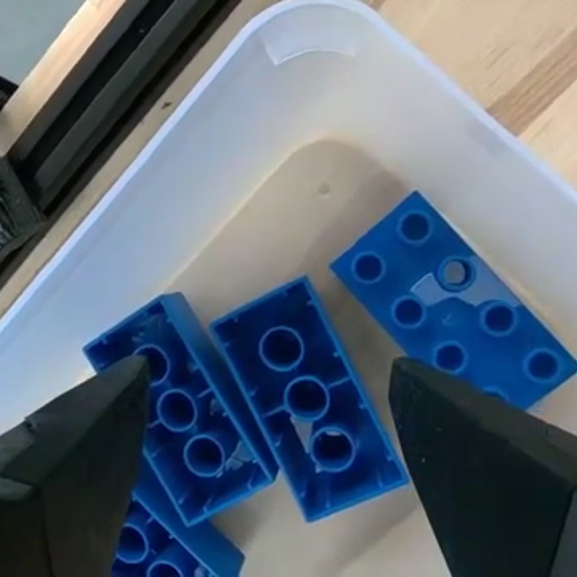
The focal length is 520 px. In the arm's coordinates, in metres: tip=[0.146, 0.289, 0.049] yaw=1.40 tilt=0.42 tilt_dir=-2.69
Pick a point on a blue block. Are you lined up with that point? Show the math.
Blue block: at (311, 406)
Where the gripper would land: (303, 357)
Error right in the picture ≈ 0.002 m
Error up in the picture ≈ -0.014 m
Picture right, in the arm's axes = (cos(yaw), sin(yaw)) = (cos(1.40), sin(1.40)) = (0.170, 0.985)
Picture up, in the arm's axes = (-sin(yaw), cos(yaw)) = (-0.985, 0.170)
Move = error right · picture right + error up · picture up = 0.002 · (0.170, 0.985) + (-0.014) · (-0.985, 0.170) = (0.014, 0.000) m
New position = tip + move = (0.146, 0.289) + (0.014, 0.000) = (0.160, 0.289) m
Length of the move = √(0.014² + 0.000²) = 0.014 m
Lined up (within 0.02 m)? 0.014 < 0.02, so yes
